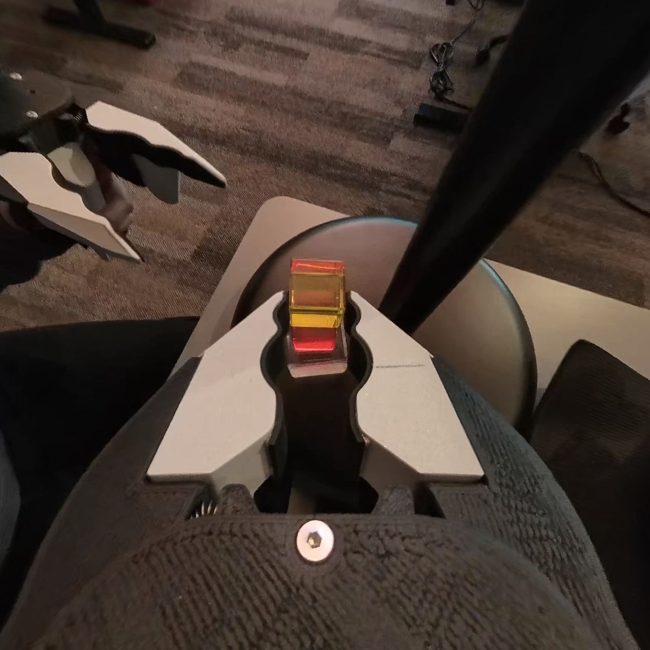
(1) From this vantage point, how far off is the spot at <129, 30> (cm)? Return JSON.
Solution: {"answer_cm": 141.7}
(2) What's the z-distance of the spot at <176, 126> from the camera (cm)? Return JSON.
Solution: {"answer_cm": 127.6}
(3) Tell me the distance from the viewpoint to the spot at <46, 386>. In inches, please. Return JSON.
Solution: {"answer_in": 14.3}
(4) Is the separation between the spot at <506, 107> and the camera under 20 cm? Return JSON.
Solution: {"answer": true}
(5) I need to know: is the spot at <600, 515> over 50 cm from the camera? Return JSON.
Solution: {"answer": false}
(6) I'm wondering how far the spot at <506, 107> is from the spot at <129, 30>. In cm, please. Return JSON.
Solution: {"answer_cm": 209.6}
